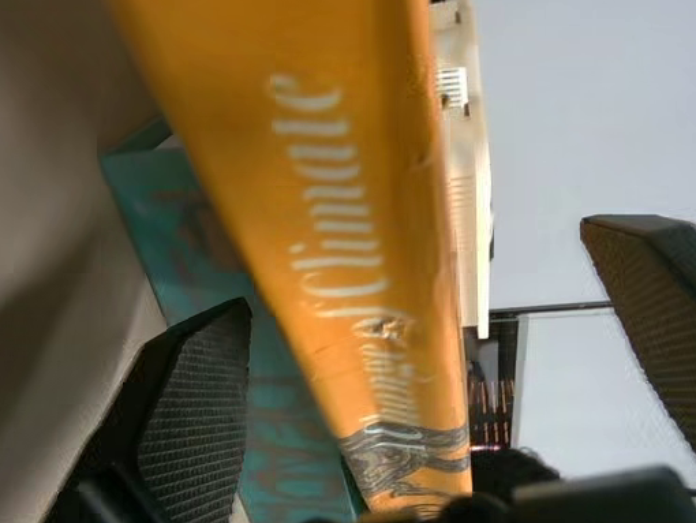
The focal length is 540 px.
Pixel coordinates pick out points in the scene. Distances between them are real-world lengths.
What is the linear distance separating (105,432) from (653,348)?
0.08m

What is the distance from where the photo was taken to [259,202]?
0.238 ft

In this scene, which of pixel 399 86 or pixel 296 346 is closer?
pixel 399 86

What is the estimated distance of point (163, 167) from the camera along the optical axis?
0.340ft

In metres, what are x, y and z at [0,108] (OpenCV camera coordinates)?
(-0.055, -0.024, 0.086)

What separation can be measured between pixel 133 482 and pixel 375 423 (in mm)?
58

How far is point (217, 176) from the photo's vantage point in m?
0.07

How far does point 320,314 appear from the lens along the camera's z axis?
0.285 feet

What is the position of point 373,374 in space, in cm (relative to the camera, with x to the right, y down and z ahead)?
(0.5, 2.1, 10.0)

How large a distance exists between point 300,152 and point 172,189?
48mm

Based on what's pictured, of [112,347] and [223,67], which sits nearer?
[223,67]

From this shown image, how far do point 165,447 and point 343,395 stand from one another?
0.04 metres

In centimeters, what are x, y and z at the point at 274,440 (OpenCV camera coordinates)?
(-2.0, 4.9, 14.7)

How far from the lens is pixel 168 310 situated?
0.424ft

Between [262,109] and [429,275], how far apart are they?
0.114 feet

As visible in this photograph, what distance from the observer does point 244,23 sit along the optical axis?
0.06 m

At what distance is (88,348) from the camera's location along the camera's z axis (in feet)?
0.35

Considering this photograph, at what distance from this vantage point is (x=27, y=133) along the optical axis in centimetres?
9.1

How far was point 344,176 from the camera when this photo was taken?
70 mm

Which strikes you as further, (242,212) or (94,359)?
(94,359)

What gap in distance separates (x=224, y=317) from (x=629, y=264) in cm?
7.1
